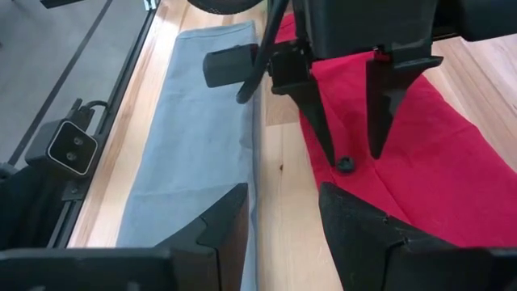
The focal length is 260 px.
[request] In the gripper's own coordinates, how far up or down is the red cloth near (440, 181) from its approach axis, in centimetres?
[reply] 3.5 cm down
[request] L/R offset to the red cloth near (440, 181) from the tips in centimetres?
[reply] 12.2 cm right
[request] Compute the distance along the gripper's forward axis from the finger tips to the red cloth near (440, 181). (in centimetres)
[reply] Around 7.4 cm
